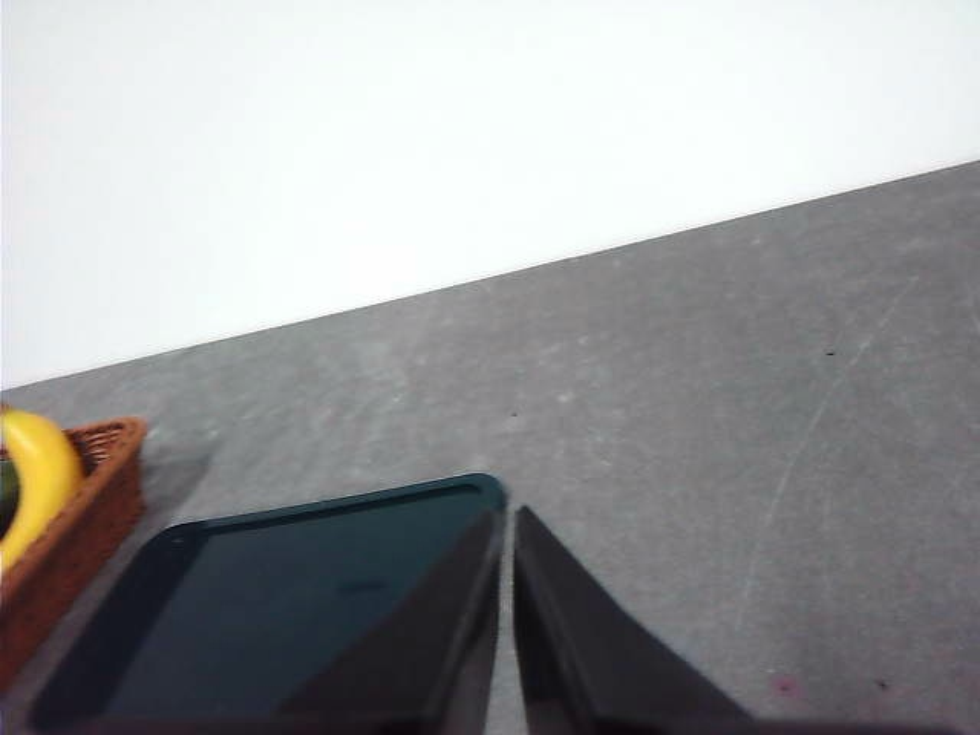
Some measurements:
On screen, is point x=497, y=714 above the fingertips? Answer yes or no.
no
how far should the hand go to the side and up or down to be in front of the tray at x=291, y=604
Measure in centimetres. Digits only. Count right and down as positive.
(-12.4, +20.5)
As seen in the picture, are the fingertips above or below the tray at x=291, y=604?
above
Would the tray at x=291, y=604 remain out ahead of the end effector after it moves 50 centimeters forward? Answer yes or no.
no
